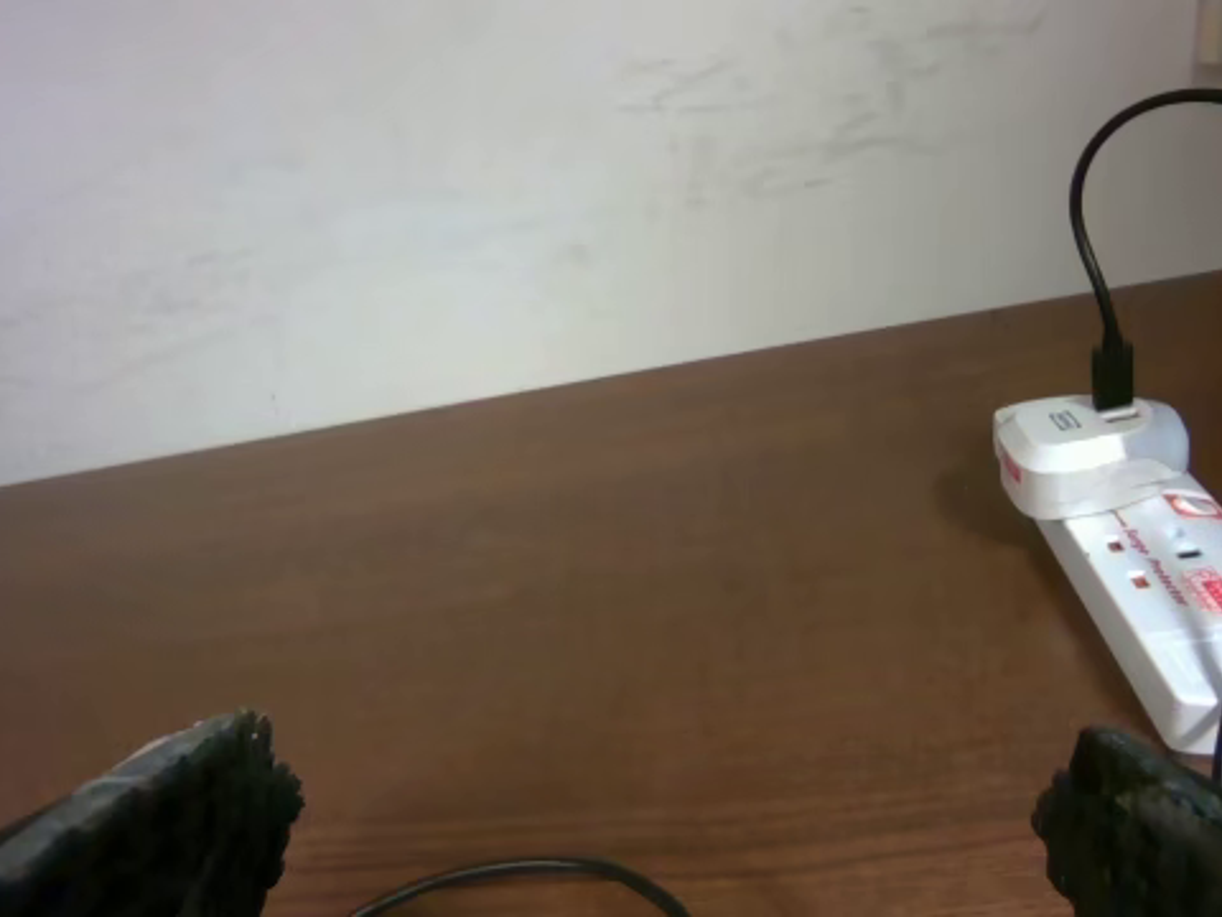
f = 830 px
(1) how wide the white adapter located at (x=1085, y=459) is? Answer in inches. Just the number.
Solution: 2
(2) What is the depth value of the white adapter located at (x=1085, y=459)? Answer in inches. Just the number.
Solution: 13
